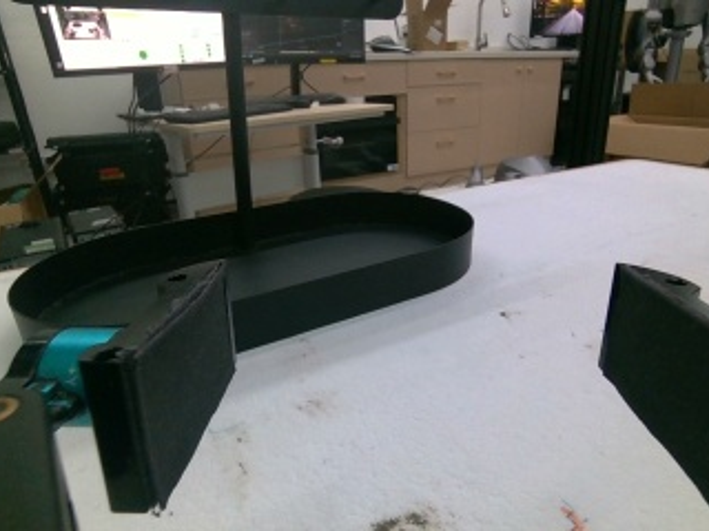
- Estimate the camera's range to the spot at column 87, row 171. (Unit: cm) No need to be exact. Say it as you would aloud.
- Two hundred fifty-eight centimetres.
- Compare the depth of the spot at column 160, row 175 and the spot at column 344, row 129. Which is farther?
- The spot at column 160, row 175.
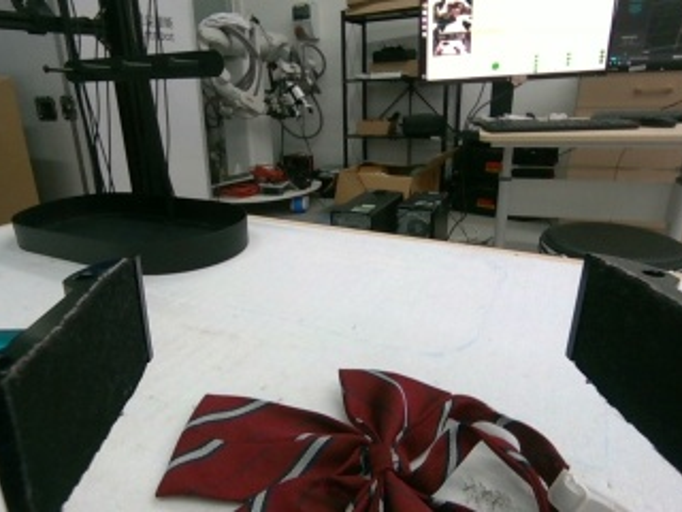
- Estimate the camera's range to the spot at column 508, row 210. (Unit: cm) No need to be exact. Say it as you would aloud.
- One hundred eighty-eight centimetres.
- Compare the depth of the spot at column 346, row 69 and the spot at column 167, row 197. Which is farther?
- The spot at column 346, row 69.
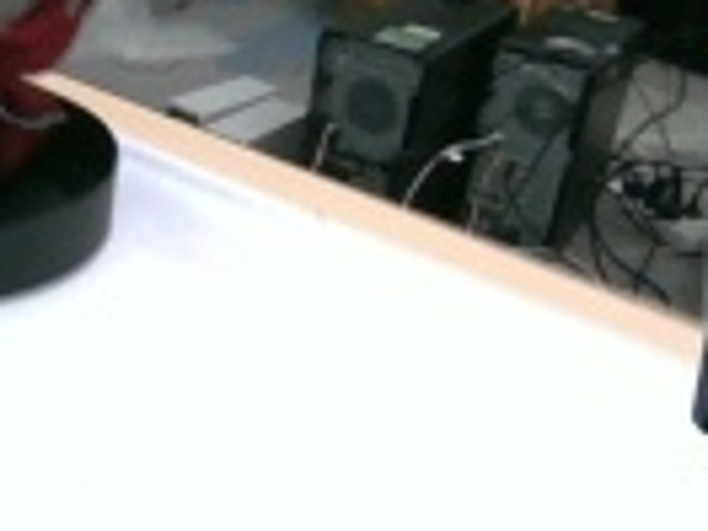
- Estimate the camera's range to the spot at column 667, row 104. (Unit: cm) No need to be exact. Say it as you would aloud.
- Two hundred seventy-five centimetres.
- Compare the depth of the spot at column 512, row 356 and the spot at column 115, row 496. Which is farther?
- The spot at column 512, row 356.
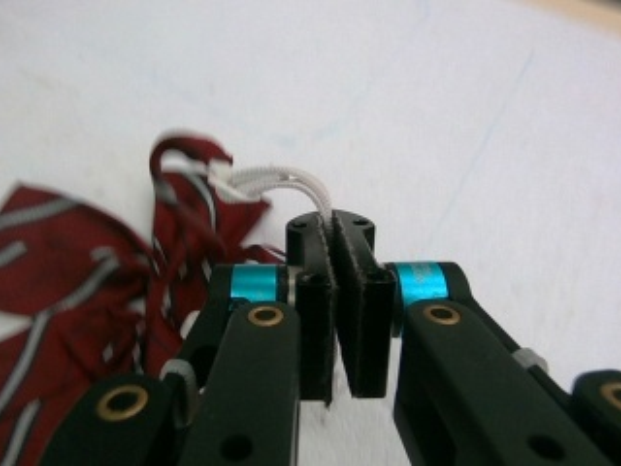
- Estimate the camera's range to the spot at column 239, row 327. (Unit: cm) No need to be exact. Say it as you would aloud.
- Seven centimetres.
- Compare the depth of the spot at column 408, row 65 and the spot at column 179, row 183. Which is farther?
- The spot at column 408, row 65.
